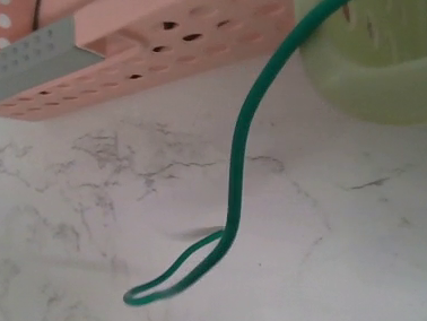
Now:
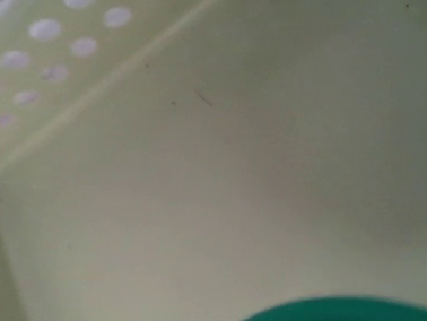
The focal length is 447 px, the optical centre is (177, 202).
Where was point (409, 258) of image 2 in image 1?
out of view
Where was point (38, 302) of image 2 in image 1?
out of view
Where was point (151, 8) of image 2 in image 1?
out of view
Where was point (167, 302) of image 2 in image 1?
out of view
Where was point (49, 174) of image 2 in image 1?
out of view
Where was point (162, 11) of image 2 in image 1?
out of view
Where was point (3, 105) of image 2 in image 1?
out of view
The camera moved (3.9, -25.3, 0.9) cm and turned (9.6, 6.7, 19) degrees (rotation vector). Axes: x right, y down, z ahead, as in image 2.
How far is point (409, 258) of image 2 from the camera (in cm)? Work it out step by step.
Same point in image 1: out of view, so can't triangulate
Depth by eye ≈ 11.2 cm
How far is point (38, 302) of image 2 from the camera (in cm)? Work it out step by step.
Same point in image 1: out of view, so can't triangulate
Depth by eye ≈ 18.0 cm
